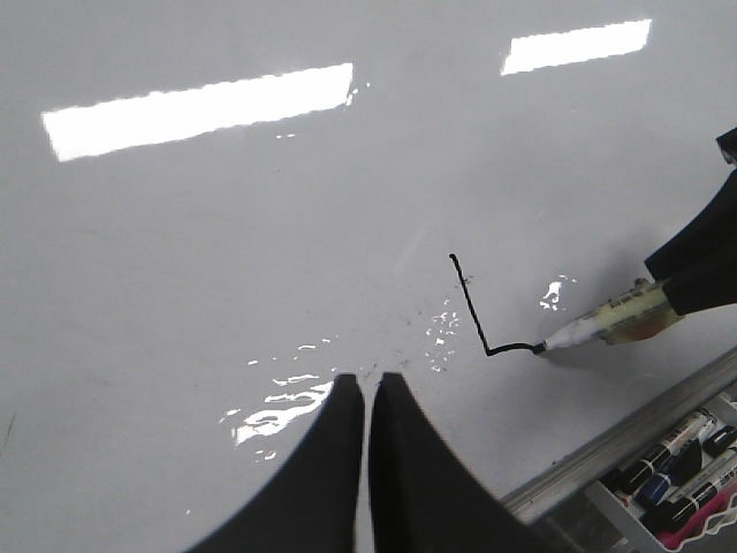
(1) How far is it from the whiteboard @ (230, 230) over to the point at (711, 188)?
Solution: approximately 0.374 metres
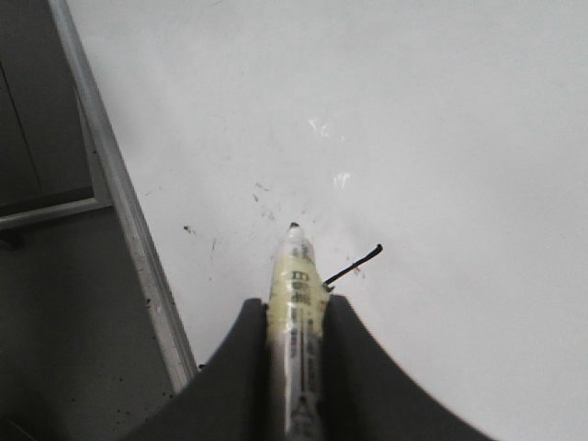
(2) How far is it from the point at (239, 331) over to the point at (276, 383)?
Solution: approximately 0.013 metres
